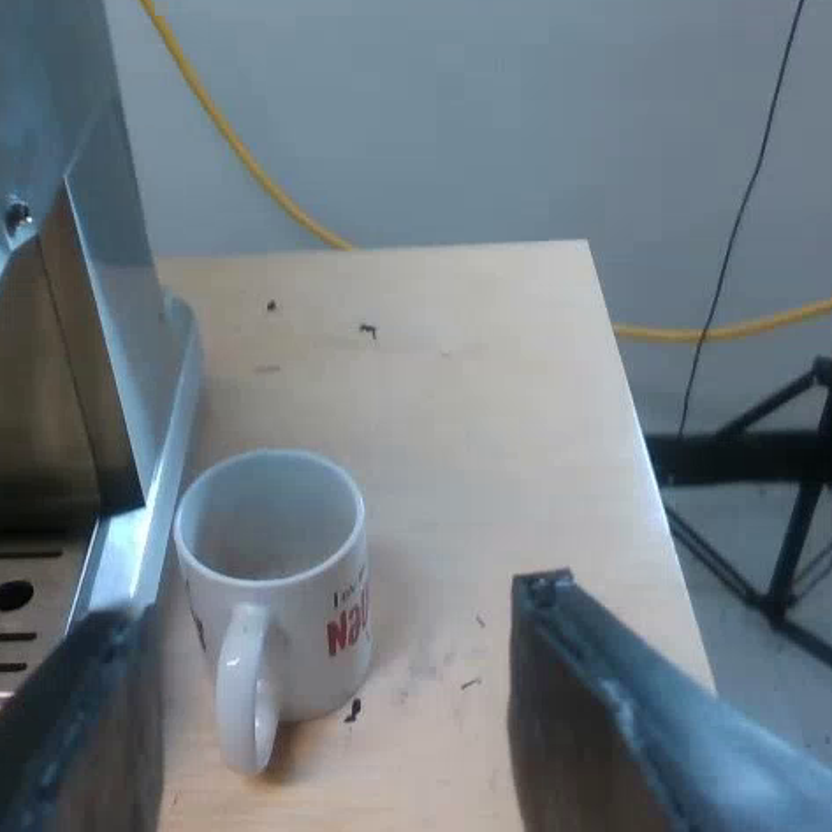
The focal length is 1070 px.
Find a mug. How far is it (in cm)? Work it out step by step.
Location: (270, 525)
Endpoints: (253, 453), (312, 716)
Size in the image = √((312 - 253)² + (716 - 453)²) = 270 px
Physical size ≈ 12.1 cm
Distance from the camera = focal length × physical size / size in the image = 1070 × 12.1 / 270 = 48.0 cm
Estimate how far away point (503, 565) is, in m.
0.549
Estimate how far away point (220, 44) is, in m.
1.124
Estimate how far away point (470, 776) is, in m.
0.461
